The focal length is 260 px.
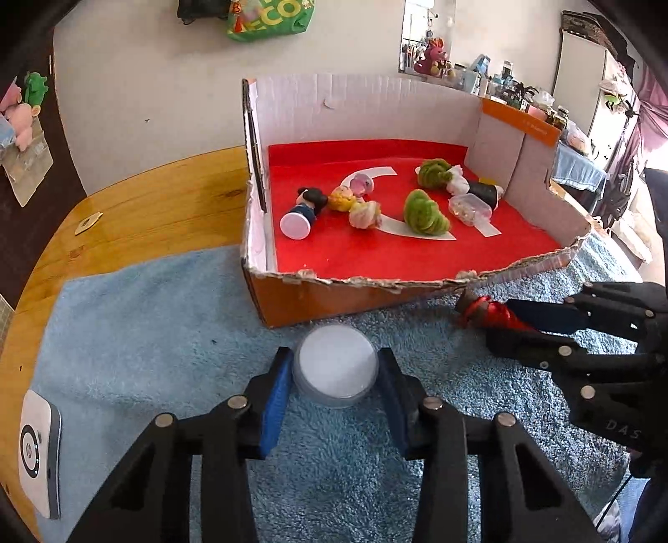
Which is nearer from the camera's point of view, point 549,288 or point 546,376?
point 546,376

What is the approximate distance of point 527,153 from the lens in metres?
0.19

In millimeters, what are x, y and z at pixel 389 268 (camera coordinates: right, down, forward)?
(35, -13, 160)

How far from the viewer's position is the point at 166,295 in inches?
5.80

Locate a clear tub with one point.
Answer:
(468, 209)

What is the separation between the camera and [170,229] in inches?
7.99

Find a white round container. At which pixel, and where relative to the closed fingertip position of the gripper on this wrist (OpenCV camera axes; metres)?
(334,364), offset (0.000, -0.002, -0.021)

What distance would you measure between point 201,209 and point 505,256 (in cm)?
27.9

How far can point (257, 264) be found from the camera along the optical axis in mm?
117

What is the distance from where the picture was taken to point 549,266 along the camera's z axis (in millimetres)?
164

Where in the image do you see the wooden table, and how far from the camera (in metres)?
[159, 217], 0.218 metres

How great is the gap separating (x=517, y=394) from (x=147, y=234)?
324 millimetres

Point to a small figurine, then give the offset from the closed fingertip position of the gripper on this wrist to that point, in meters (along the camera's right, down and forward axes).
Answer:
(303, 211), offset (-0.022, -0.089, 0.042)

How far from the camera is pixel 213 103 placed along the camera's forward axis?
833 millimetres

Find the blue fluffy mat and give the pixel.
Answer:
[146,334]

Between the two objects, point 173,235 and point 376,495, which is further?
point 173,235

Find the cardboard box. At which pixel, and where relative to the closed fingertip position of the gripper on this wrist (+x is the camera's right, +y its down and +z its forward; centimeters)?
[292, 301], offset (-1.9, -2.9, -1.5)

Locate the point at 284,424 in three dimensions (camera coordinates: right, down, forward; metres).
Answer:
(-0.023, 0.062, 0.104)

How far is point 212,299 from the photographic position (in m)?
0.15

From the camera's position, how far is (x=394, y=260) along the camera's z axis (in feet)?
0.54

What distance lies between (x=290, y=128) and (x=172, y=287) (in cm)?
19.5

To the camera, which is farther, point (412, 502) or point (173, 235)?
point (173, 235)

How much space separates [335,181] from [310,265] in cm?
12.1
